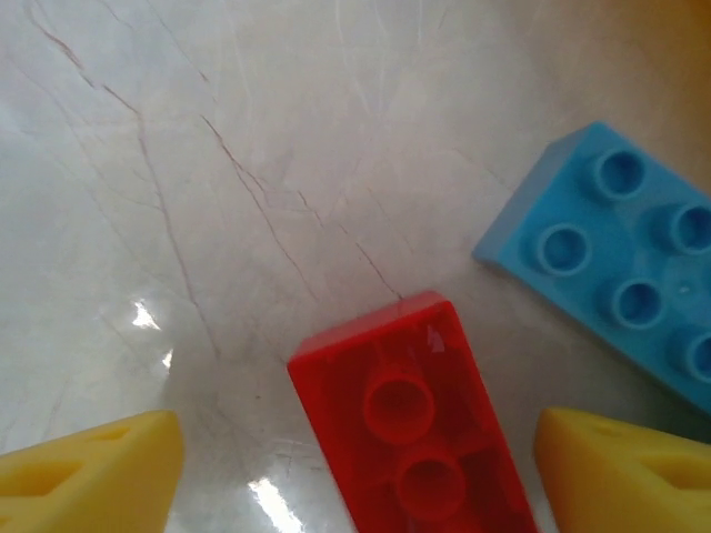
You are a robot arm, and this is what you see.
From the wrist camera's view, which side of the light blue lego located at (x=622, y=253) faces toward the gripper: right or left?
Left
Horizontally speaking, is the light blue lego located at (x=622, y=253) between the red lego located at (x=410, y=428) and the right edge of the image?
Yes
